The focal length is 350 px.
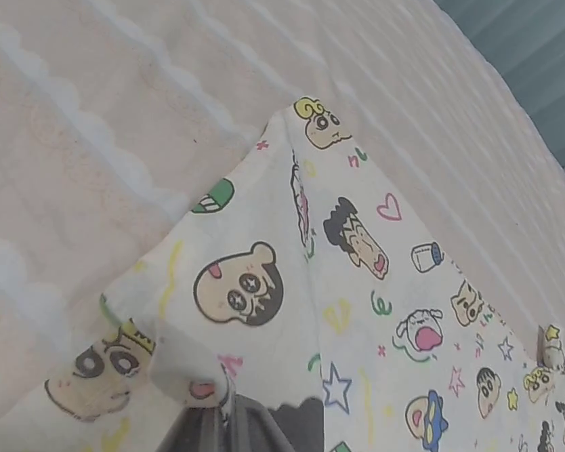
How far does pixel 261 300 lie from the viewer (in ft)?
0.516

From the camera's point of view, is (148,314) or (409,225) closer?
(148,314)

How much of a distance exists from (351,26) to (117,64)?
0.341 metres

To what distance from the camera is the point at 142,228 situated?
156 mm

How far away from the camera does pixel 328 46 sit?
351 mm

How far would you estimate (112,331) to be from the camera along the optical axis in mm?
126

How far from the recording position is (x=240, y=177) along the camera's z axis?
0.197m

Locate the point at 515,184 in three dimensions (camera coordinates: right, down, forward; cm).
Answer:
(41.3, -7.0, 57.2)

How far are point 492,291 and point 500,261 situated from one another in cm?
7.3

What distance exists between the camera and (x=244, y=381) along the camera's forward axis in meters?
0.135

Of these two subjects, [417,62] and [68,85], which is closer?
[68,85]

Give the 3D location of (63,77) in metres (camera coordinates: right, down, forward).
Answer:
(-0.117, -0.082, 0.160)

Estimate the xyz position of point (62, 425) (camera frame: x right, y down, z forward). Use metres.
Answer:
(-0.070, 0.067, 0.092)

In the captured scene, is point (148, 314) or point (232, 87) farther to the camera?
point (232, 87)

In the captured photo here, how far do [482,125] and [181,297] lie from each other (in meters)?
0.636

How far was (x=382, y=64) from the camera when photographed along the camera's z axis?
0.418m

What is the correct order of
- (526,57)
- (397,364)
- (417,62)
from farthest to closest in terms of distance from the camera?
1. (526,57)
2. (417,62)
3. (397,364)

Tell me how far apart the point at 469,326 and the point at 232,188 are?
0.233 meters

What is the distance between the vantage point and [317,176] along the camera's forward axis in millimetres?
237

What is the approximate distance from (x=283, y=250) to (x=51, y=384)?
0.395 feet

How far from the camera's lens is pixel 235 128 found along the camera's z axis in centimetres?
21.9

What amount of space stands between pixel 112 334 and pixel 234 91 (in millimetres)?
178

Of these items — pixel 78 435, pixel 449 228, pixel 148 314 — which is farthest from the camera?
pixel 449 228
